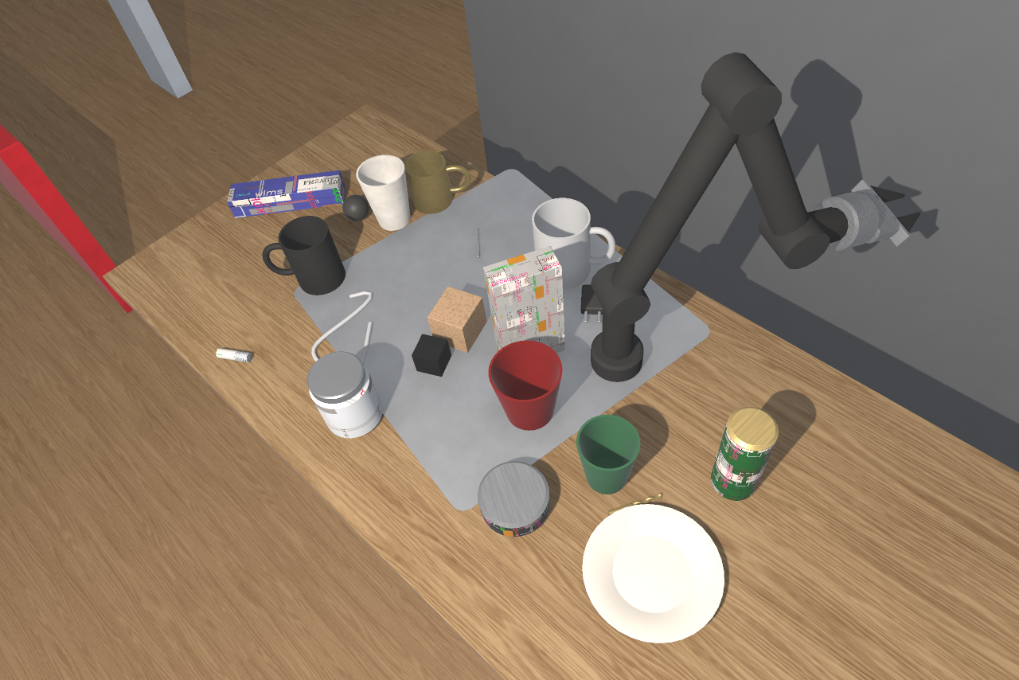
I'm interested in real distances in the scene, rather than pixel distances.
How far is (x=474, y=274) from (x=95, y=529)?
55.08 inches

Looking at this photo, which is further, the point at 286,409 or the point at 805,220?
the point at 286,409

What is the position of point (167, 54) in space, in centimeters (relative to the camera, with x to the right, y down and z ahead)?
(-136.9, -114.3, 288.3)

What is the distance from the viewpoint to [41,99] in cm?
309.9

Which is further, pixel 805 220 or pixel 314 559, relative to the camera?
pixel 314 559

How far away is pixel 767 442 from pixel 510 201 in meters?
0.62

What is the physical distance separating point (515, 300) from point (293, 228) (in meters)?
0.40

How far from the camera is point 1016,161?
2.985ft

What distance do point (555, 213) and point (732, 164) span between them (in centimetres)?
38.5

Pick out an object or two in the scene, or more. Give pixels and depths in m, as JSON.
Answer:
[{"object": "can", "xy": [743, 452], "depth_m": 0.758}]

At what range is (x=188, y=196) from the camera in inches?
103.54

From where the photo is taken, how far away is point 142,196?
2652mm

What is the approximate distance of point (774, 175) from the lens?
0.73 meters

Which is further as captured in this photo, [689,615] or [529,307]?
[529,307]

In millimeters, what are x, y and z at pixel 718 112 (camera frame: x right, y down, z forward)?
(199, -217, 687)

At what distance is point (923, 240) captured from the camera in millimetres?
1073

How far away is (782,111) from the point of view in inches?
43.38

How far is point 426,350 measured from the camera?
38.50 inches
